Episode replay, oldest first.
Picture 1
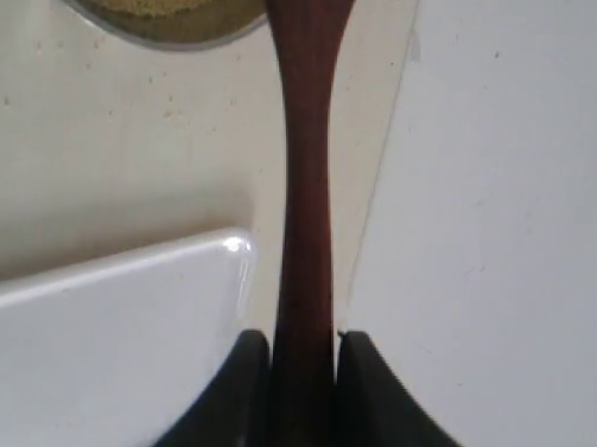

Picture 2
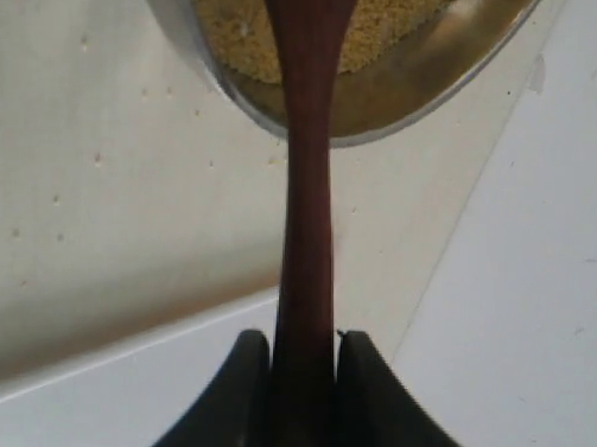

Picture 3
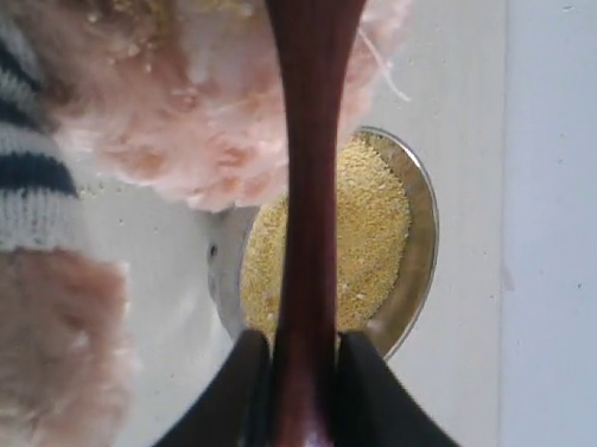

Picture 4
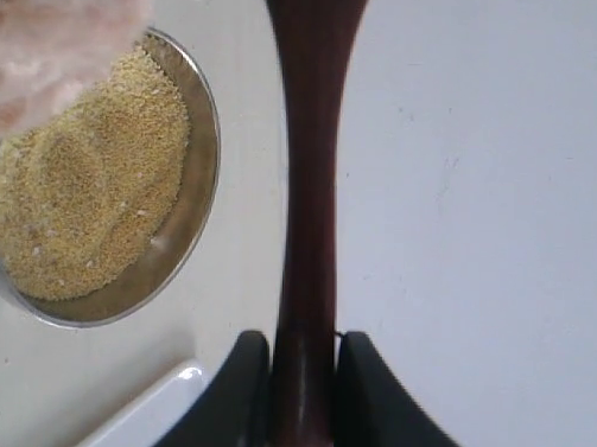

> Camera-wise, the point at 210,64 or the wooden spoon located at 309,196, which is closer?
wooden spoon located at 309,196
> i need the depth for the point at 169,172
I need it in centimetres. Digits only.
32.0
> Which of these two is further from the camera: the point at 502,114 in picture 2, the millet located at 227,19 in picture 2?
point at 502,114 in picture 2
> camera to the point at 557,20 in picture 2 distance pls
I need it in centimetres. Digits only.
34.0
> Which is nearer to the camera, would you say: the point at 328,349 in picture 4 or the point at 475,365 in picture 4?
point at 328,349 in picture 4
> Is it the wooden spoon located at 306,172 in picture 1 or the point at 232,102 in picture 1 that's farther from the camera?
point at 232,102 in picture 1
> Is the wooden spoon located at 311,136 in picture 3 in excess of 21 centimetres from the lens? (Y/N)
N.
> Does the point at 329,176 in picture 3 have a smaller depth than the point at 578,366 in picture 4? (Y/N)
Y.
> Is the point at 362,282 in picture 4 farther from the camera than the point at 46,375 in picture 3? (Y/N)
Y.
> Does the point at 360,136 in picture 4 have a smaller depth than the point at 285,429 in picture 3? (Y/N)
N.
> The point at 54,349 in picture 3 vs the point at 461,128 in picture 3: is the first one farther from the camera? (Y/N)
N.
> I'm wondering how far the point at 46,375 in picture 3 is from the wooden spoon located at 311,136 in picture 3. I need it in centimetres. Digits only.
5.9
